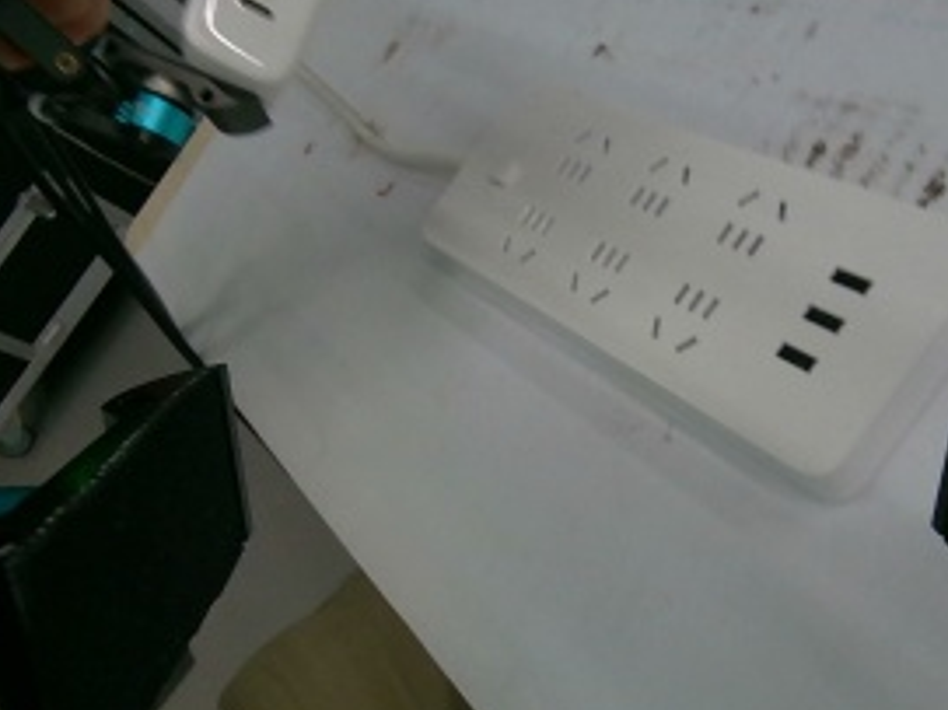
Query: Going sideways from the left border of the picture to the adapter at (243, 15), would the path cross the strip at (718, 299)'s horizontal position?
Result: no
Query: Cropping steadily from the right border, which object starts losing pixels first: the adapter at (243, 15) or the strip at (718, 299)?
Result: the strip
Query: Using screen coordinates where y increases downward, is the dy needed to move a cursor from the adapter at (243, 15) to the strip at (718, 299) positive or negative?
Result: positive
